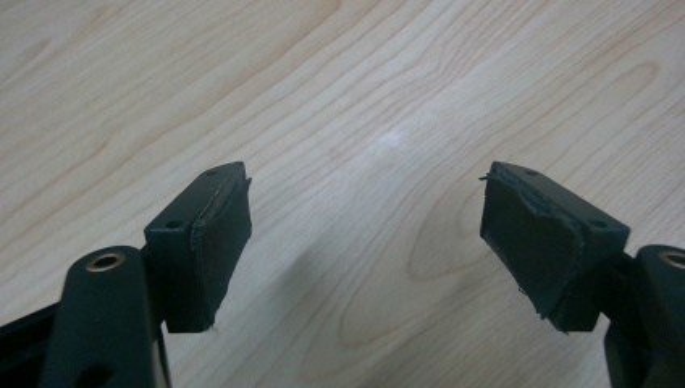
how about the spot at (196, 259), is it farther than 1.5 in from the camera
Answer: yep
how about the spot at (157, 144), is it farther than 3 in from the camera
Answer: yep
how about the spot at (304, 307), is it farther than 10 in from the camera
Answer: nope
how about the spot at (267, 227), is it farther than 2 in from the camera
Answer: yep
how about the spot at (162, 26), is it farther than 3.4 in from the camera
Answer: yep
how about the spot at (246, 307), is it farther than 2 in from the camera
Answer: yep
